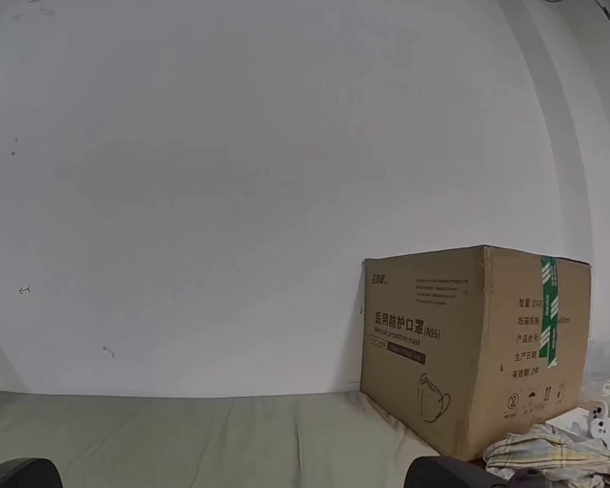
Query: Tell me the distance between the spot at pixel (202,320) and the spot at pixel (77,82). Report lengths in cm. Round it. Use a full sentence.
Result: A straight line from the spot at pixel (202,320) to the spot at pixel (77,82) would be 107 centimetres long.
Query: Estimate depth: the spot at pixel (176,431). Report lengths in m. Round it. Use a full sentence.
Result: The distance between the lens and the spot at pixel (176,431) is 0.71 metres.
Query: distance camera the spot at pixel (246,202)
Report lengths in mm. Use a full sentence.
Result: The depth of the spot at pixel (246,202) is 1128 millimetres.
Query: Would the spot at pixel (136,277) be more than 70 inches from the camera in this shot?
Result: no
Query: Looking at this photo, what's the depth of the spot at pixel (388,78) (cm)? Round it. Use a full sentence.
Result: The estimated depth of the spot at pixel (388,78) from the camera is 133 centimetres.
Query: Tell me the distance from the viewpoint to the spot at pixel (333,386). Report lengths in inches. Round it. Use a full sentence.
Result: The camera is separated from the spot at pixel (333,386) by 45 inches.
